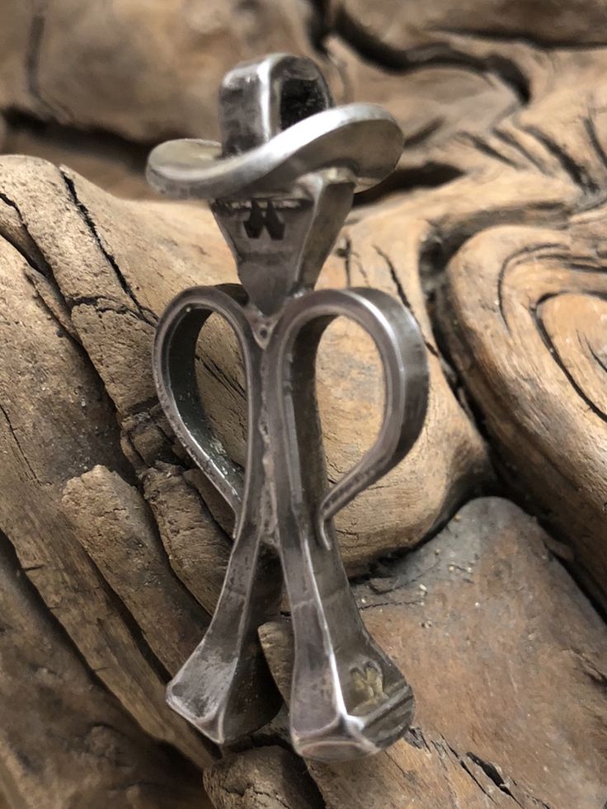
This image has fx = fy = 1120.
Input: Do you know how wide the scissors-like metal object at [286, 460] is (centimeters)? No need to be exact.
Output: 2 cm
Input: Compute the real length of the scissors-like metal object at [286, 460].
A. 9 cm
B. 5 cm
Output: B.
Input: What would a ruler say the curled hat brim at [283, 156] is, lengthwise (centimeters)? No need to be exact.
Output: 2 cm
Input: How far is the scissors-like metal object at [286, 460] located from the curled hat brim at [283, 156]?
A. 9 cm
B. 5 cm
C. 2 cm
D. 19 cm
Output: C.
